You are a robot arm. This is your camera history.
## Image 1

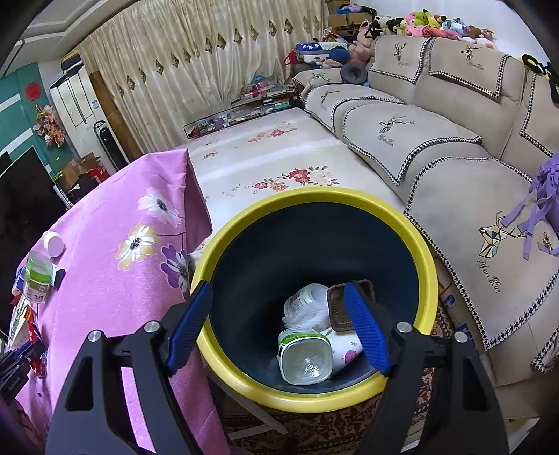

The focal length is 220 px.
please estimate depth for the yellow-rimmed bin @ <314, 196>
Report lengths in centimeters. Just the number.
25.1
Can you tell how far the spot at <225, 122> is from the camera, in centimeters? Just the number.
208.5
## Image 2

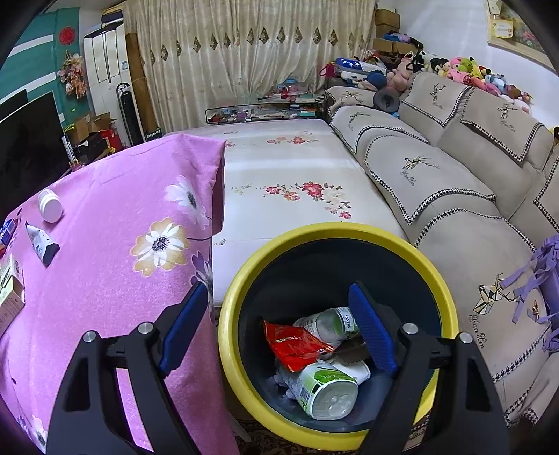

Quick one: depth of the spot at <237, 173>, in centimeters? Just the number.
126.4
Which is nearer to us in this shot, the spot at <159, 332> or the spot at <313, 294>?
spot at <159, 332>
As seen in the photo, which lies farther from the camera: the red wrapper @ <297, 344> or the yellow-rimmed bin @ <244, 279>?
red wrapper
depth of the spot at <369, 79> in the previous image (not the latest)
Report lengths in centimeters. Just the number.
139.3
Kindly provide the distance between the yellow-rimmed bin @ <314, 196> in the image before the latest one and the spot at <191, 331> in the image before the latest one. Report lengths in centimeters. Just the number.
20.6
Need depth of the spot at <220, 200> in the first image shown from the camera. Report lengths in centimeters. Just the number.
113.5
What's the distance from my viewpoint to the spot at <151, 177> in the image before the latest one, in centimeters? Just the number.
29.1
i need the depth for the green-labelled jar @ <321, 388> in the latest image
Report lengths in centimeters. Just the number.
15.4
